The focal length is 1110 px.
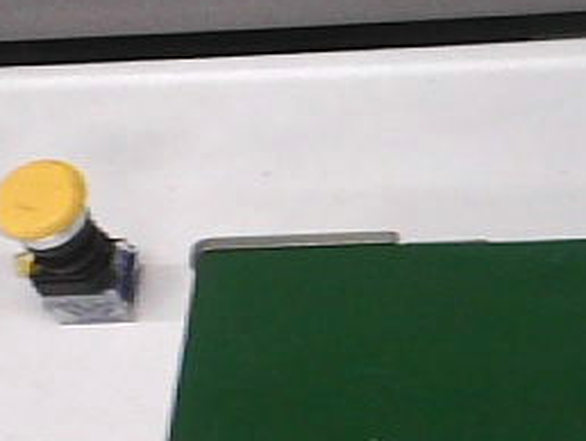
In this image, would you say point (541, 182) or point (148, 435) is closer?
point (148, 435)

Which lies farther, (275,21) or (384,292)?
(275,21)

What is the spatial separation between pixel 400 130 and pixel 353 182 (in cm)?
3.6

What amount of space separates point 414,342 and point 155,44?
273mm

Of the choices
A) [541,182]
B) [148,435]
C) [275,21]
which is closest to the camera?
[148,435]

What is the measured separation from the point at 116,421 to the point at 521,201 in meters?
0.197

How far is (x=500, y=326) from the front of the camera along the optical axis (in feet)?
1.236

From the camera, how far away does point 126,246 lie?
497 mm

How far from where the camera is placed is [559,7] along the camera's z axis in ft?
1.769

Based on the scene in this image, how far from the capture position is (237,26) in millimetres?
576

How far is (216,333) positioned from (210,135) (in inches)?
6.73

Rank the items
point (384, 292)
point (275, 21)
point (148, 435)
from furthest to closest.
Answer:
1. point (275, 21)
2. point (148, 435)
3. point (384, 292)

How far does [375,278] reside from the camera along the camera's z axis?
39.9 centimetres

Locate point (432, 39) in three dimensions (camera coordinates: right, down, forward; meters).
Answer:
(0.071, -0.092, 0.568)

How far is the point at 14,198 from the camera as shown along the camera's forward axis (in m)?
0.451

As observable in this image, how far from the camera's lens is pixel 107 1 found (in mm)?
568

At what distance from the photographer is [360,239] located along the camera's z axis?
0.409 metres

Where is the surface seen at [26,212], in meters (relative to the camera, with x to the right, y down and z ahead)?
(-0.102, -0.003, 0.446)

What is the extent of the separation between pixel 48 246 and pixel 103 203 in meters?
0.089

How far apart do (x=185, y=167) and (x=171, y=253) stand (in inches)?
1.95

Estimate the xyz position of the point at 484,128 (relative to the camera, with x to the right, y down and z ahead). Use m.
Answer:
(0.090, -0.043, 0.517)

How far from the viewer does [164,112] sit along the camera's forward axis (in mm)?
566
